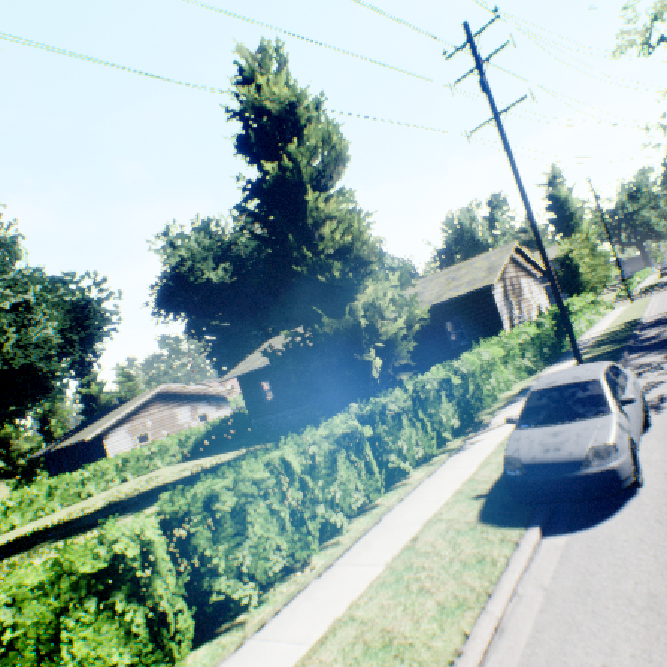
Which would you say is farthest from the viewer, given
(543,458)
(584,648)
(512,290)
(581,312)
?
(581,312)

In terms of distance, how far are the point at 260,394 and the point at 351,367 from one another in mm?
12413

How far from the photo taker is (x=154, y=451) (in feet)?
111

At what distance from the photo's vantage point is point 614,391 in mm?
8010

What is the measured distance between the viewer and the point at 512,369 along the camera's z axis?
1929 cm

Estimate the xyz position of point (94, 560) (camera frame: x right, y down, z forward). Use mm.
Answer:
(-2835, 2718, 5964)

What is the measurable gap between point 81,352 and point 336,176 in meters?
28.0

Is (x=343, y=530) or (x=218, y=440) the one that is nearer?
(x=343, y=530)

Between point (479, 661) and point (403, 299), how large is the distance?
2176 centimetres

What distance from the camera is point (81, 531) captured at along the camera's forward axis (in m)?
19.2

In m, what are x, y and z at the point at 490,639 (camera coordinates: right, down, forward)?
(1.64, 3.16, 4.83)

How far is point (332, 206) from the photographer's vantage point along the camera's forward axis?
23260mm

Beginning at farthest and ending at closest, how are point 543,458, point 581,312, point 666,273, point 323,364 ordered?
1. point 666,273
2. point 581,312
3. point 323,364
4. point 543,458

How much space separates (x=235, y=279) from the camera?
163 ft

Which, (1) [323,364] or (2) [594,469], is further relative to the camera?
(1) [323,364]

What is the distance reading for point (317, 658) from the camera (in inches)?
214

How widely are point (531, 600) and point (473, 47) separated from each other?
596 inches

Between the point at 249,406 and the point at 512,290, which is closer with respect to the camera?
the point at 512,290

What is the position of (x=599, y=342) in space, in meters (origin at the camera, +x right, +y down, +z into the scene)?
(13.38, 0.43, 23.01)

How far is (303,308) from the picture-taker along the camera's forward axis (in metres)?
24.2

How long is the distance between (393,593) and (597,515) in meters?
3.11

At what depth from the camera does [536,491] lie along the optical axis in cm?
699

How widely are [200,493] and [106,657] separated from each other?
2118 millimetres
